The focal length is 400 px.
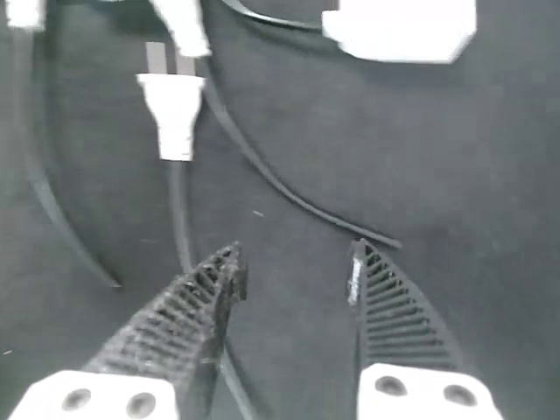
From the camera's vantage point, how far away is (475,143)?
186mm

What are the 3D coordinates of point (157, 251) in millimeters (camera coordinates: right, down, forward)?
(-56, 22, 188)

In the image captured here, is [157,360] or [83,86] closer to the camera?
[157,360]

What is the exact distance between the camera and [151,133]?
0.19 m

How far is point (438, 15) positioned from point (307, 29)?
0.192 feet

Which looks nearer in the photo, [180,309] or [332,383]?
[180,309]

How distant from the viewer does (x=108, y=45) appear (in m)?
0.19

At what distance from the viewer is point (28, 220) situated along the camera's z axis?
19.0cm

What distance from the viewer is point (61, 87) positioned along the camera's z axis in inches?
7.56

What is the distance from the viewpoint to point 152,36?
0.19m

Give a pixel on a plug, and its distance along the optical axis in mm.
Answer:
(172, 114), 181 mm

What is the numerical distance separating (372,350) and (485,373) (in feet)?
0.42

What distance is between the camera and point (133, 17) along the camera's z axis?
192 mm

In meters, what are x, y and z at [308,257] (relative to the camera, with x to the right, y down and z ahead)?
(0.016, 0.025, 0.186)

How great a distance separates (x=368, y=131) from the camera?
0.19m

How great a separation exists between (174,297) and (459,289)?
0.14m

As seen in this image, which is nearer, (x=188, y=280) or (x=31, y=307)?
(x=188, y=280)

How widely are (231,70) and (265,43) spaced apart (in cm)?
2.1
